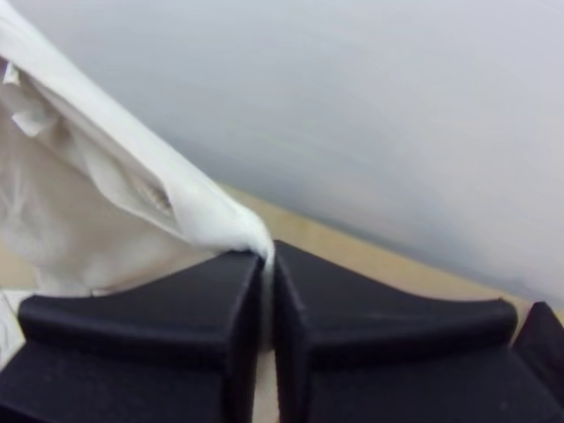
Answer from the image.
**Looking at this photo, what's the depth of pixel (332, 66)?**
Approx. 39.4 centimeters.

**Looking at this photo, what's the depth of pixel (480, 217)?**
Approx. 47.3 centimeters.

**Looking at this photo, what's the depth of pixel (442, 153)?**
Approx. 42.6 centimeters.

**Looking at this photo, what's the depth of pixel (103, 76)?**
Approx. 49.8 centimeters.

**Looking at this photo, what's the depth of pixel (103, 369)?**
Approx. 3.9 centimeters.

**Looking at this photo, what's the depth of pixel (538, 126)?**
Approx. 35.4 centimeters.

